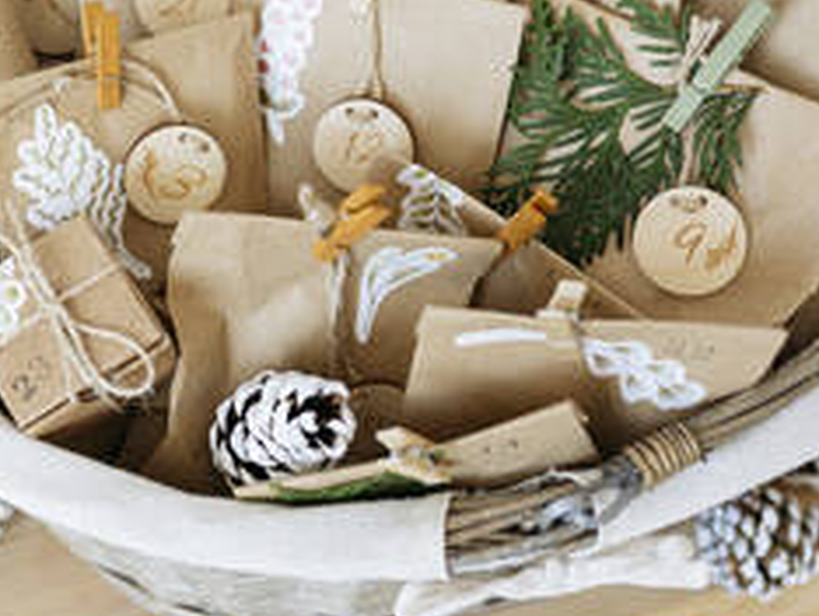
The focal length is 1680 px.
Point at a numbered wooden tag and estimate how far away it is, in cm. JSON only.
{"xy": [691, 243], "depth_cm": 47.2}
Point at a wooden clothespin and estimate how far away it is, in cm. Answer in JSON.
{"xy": [719, 64], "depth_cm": 46.5}
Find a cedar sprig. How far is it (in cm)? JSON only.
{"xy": [600, 124], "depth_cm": 48.3}
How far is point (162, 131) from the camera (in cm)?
48.9
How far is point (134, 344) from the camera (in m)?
0.45
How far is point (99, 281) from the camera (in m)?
0.46
